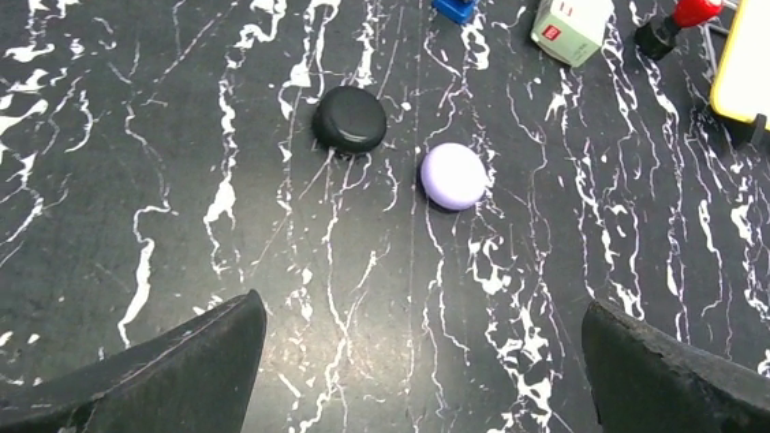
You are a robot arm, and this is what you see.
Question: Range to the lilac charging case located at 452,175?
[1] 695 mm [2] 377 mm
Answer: 2

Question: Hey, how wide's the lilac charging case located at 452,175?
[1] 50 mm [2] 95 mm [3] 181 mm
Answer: 1

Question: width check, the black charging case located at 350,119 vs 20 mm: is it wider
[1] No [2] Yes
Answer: 2

